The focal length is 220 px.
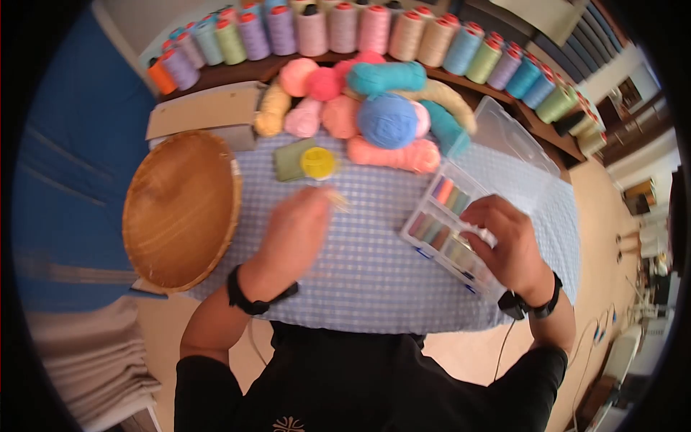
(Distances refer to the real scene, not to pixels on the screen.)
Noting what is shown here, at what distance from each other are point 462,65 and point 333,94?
0.864ft

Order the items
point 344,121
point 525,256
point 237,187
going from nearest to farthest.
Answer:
point 525,256 → point 237,187 → point 344,121

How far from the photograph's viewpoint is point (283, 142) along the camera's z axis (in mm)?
400

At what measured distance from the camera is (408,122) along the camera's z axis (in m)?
0.28

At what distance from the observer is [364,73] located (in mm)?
267

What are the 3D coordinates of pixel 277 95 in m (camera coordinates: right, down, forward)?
(-0.139, -0.242, 0.360)

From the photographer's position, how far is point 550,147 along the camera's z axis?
1.218 ft

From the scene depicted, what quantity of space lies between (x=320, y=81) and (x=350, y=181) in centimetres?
18.5

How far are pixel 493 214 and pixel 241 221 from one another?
38.4cm

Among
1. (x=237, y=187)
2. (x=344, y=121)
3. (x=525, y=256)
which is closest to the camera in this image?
(x=525, y=256)

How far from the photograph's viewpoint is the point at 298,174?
0.37 metres

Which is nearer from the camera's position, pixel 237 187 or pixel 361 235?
pixel 237 187

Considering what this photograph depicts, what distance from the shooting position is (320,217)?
25.7 cm

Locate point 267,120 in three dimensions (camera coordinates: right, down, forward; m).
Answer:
(-0.149, -0.185, 0.356)

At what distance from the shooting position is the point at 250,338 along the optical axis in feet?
1.20

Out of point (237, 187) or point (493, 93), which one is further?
point (493, 93)

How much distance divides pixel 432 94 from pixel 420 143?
0.364ft

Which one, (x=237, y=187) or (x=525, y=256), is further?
(x=237, y=187)

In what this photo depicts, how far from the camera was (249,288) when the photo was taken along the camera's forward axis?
0.767ft

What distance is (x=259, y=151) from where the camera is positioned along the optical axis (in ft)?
1.28

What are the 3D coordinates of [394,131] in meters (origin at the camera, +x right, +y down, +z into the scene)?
(0.062, -0.125, 0.284)

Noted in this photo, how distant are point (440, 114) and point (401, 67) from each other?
0.445 feet

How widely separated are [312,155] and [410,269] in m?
0.26
